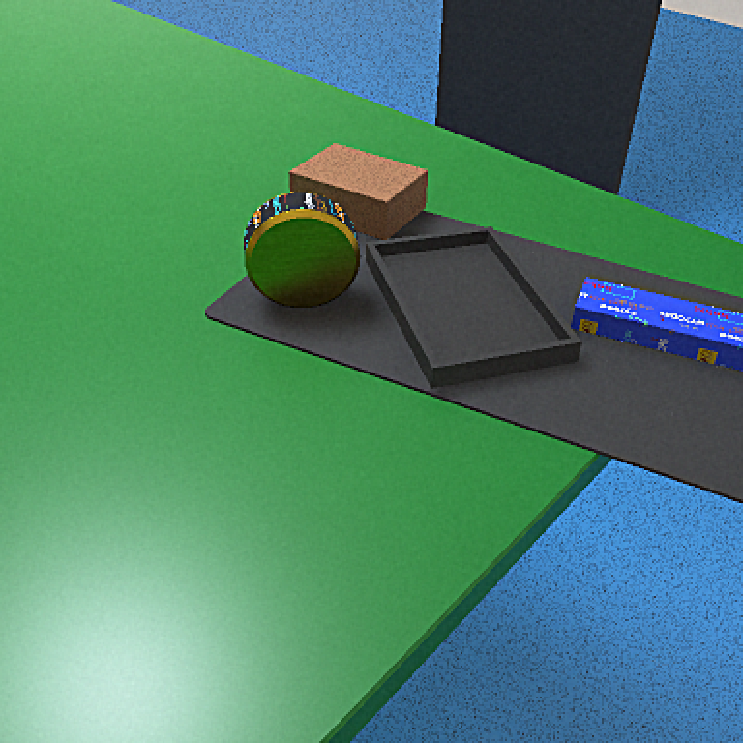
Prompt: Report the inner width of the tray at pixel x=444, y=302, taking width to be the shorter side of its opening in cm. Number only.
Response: 10.3

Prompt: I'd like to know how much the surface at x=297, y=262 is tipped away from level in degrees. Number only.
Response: 90

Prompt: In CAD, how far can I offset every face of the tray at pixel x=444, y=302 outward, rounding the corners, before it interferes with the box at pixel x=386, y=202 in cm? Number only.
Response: 2.7

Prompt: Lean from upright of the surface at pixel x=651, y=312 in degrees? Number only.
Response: 89

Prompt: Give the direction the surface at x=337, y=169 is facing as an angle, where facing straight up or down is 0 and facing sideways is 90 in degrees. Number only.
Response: 0

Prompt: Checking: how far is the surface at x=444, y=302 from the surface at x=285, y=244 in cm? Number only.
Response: 13.1

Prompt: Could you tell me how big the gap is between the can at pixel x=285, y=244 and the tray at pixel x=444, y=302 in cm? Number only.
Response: 2.2

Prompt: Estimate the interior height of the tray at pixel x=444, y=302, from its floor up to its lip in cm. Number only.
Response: 1.2

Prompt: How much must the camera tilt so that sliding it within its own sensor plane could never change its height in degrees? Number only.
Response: 50

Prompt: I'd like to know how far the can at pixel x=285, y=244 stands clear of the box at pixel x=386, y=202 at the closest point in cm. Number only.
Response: 7.4

